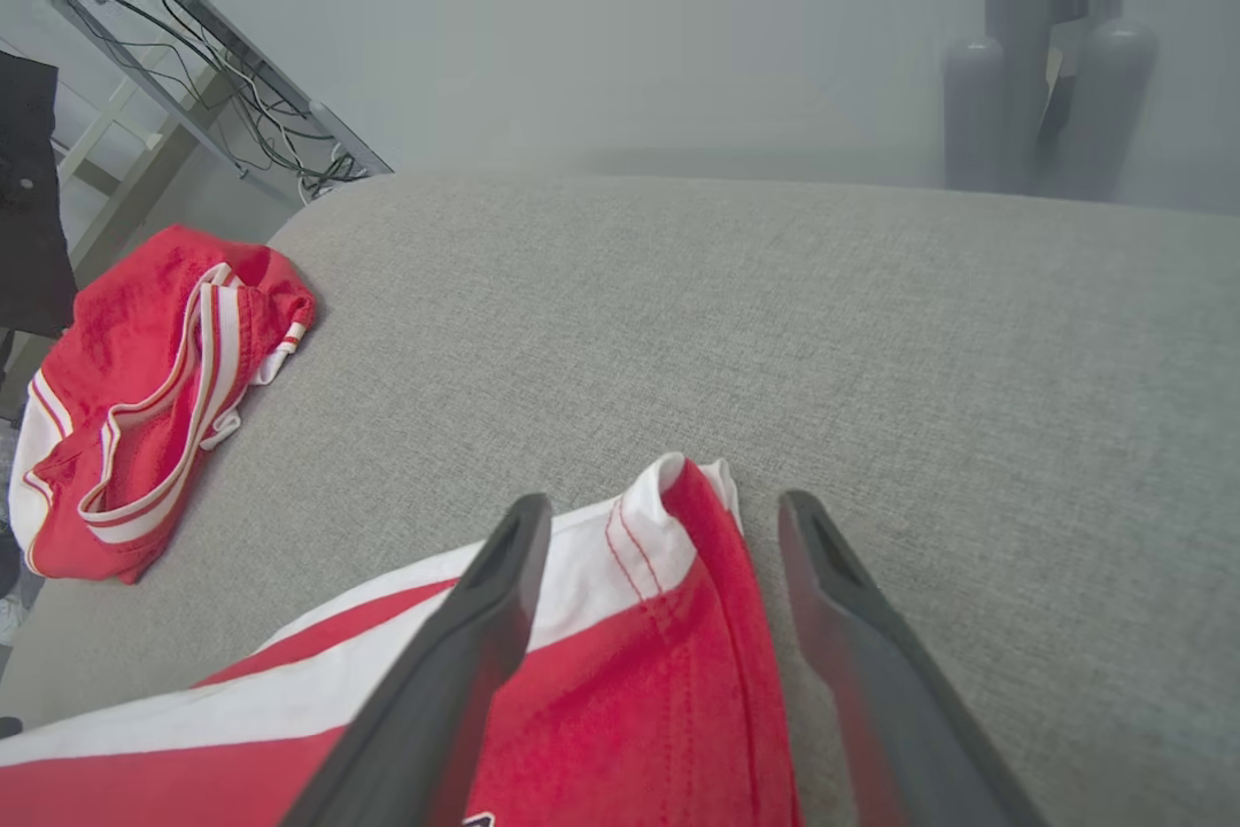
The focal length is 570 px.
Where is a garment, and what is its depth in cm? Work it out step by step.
Position in the image: (133, 415)
Edges: (27, 563), (239, 245)
Span in the image = sqrt((239 - 27)^2 + (563 - 245)^2) = 382 px
Actual span: about 20.4 cm
Depth = focal length * actual span / span in the image = 570 * 20.4 / 382 = 30.4 cm
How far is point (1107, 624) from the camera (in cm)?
10.1
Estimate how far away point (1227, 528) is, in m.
0.100
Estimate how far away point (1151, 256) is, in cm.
13.1
